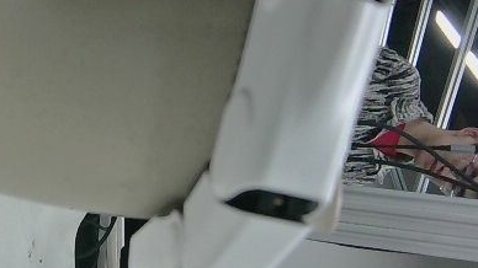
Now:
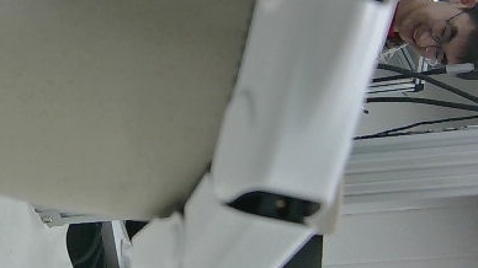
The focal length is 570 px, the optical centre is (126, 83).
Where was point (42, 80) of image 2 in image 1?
moved
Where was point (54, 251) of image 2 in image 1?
[65, 237]
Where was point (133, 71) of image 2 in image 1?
moved
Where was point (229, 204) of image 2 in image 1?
on the gripper
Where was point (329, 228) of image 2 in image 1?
on the gripper
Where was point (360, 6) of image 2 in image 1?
on the gripper
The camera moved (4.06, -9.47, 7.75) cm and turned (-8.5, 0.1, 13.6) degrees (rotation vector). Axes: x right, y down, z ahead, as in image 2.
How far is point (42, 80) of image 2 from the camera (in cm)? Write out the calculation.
Match in image 1: it moved, so can't triangulate
Depth by eye ≈ 12.0 cm
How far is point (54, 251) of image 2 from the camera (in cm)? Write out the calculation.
Match in image 1: (65, 237)
Lens distortion: small
Corrected for the turn = (65, 237) rotated by (8.5, -0.1, -13.6) degrees = (93, 160)
Parallax in y = 160 − 251 = -91 px
Pixels from centre = 160 − 83 = 77 px
Depth = (focal length × move down − pixels from centre × move ahead) ÷ parallax = (570 × (-9.47) − 77 × 7.75) ÷ (-91) = (-5397.9 − 596.75) ÷ (-91) = -5994.65 ÷ (-91) = 65.9 cm
